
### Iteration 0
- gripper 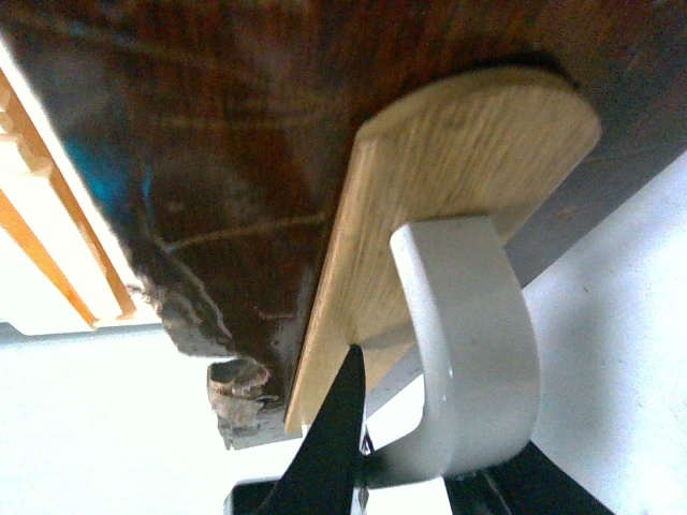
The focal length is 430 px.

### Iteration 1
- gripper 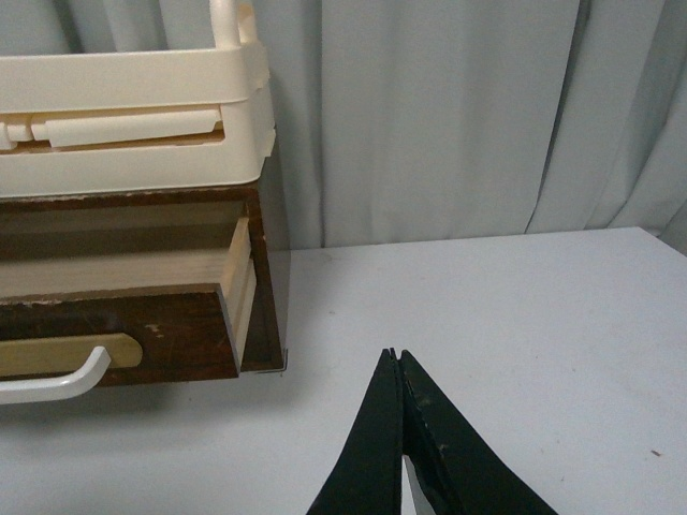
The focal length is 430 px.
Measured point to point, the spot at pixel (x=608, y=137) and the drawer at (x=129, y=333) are 68.0cm apart.
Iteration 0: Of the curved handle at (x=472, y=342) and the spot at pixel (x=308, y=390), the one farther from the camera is the spot at pixel (x=308, y=390).
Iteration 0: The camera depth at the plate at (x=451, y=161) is 5.0cm.
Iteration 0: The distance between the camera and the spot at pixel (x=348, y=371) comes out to 8.6cm.
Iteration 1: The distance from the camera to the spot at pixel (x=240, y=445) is 39.6cm.
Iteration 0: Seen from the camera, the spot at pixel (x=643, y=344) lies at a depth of 20.7cm.
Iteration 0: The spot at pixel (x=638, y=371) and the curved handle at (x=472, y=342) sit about 20.9cm from each other.
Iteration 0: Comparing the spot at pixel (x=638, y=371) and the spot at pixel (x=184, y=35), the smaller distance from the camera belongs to the spot at pixel (x=184, y=35).
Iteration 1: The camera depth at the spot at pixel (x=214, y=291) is 26.5cm.
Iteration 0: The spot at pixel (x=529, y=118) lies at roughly 4.6cm from the camera.
